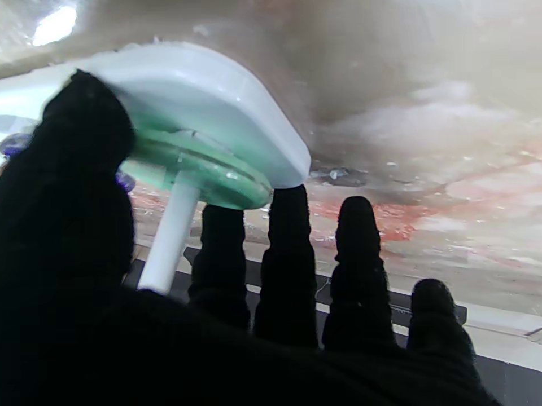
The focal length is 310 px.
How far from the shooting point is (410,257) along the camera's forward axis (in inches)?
11.85

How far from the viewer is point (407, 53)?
0.067 m

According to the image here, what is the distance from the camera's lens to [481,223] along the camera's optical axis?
163mm

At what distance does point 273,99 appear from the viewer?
92 mm

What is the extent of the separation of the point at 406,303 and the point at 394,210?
0.356 m

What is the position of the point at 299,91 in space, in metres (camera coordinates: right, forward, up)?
(0.008, 0.087, 0.032)

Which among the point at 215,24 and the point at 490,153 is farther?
the point at 490,153

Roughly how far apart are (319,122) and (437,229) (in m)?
0.135

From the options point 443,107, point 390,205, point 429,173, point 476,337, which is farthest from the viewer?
point 476,337

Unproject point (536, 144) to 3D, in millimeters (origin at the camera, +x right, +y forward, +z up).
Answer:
(78, 88, 17)

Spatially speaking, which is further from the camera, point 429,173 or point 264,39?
point 429,173

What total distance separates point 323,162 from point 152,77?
0.079 metres

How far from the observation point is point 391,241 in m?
0.250

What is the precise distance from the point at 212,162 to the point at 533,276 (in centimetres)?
32.2

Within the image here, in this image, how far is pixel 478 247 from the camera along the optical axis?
214 millimetres

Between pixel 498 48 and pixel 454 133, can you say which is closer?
pixel 498 48

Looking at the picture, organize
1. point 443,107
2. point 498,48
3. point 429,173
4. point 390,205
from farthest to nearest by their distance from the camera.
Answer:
point 390,205, point 429,173, point 443,107, point 498,48

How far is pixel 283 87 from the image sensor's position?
0.284 feet

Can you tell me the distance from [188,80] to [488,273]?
34.5 centimetres

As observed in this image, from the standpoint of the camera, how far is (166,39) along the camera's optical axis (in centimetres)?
7.8

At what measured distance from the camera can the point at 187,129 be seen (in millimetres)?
88

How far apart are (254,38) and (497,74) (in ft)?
0.182

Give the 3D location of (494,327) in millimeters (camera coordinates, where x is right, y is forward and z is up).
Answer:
(301, 410, -168)
